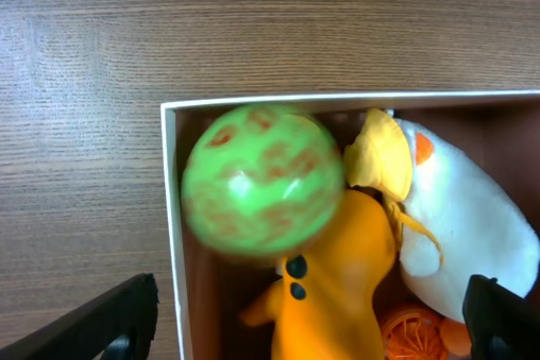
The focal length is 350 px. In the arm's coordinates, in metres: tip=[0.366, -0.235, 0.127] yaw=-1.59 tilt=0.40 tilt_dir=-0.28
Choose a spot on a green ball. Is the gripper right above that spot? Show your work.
Green ball: pixel (262, 188)
Where the gripper would land: (298, 239)
Error right in the picture ≈ -0.014 m
Error up in the picture ≈ 0.024 m
Picture right, in the arm's axes = (cos(yaw), sin(yaw)) = (cos(-1.59), sin(-1.59)) = (-0.019, -1.000)
Picture up, in the arm's axes = (-sin(yaw), cos(yaw)) = (1.000, -0.019)
Move = error right × picture right + error up × picture up = -0.014 × (-0.019, -1.000) + 0.024 × (1.000, -0.019) = (0.024, 0.014) m
New position = tip + move = (0.366, -0.235) + (0.024, 0.014) = (0.390, -0.221) m
Distance to move = √(0.024² + 0.014²) = 0.028 m
Lined up (within 0.02 m)? 0.028 ≥ 0.02, so no
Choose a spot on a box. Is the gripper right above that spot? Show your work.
Box: pixel (533, 133)
Where the gripper would land: (298, 239)
Error right in the picture ≈ 0.133 m
Error up in the picture ≈ 0.049 m
Picture right, in the arm's axes = (cos(yaw), sin(yaw)) = (cos(-1.59), sin(-1.59)) = (-0.019, -1.000)
Picture up, in the arm's axes = (-sin(yaw), cos(yaw)) = (1.000, -0.019)
Move = error right × picture right + error up × picture up = 0.133 × (-0.019, -1.000) + 0.049 × (1.000, -0.019) = (0.046, -0.134) m
New position = tip + move = (0.366, -0.235) + (0.046, -0.134) = (0.412, -0.369) m
Distance to move = √(0.046² + (-0.134)²) = 0.142 m
Lined up (within 0.02 m)? 0.142 ≥ 0.02, so no
